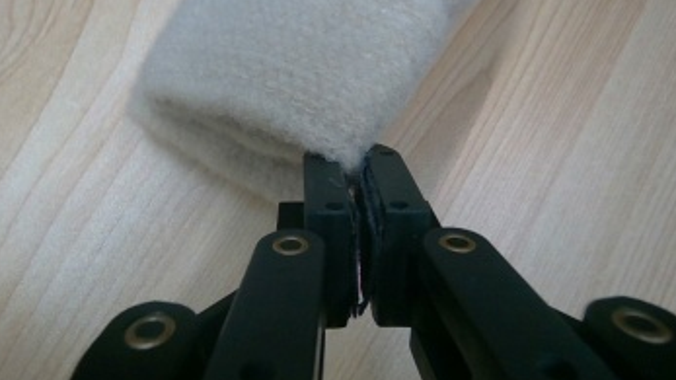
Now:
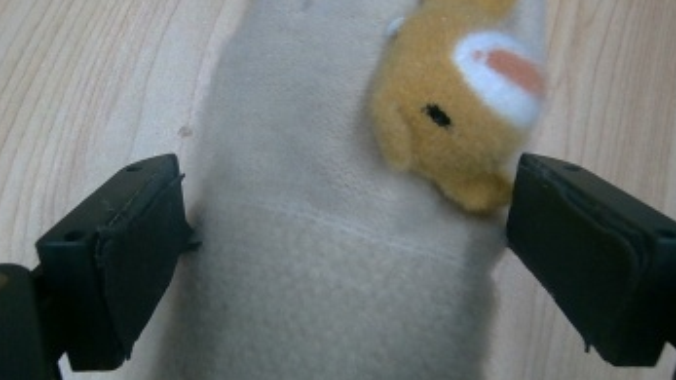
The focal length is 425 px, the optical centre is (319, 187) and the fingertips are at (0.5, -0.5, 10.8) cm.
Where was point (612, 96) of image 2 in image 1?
[575, 13]
